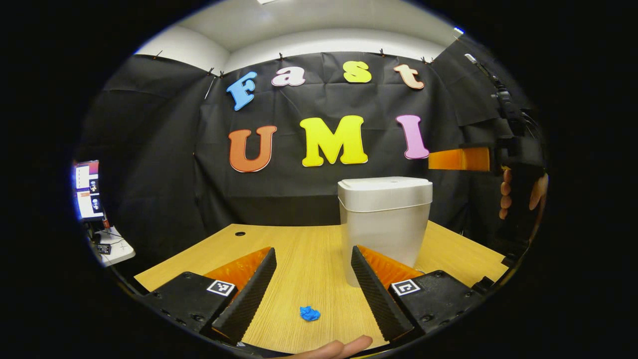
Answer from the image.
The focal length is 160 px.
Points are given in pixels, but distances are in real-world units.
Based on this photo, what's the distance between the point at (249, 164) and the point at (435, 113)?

approx 124.1 cm

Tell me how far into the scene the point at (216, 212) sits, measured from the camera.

Roughly 87.6 cm.

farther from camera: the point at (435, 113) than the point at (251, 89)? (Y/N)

N

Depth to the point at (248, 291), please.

Approximately 7.0 cm.

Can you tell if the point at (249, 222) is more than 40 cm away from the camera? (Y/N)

Y

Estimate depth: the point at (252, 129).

The depth is 89.9 cm.

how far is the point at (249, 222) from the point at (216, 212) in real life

About 25.1 cm, straight-line.

